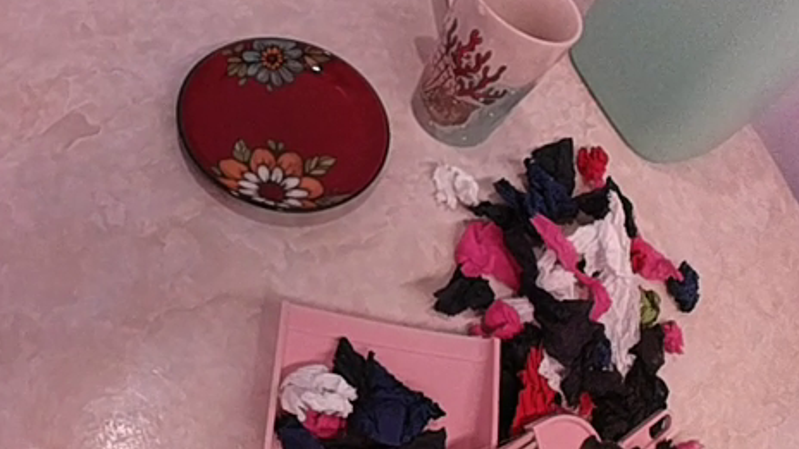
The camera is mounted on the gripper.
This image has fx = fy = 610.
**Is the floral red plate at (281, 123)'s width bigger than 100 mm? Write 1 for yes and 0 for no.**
1

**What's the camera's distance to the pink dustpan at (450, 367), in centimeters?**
Somewhere near 36.7 cm.

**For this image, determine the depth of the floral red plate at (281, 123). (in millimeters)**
It's 456 mm away.

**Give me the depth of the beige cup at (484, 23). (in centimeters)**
About 38.5 cm from the camera.

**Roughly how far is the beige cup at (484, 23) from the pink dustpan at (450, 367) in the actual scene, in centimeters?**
22.6 cm or so.

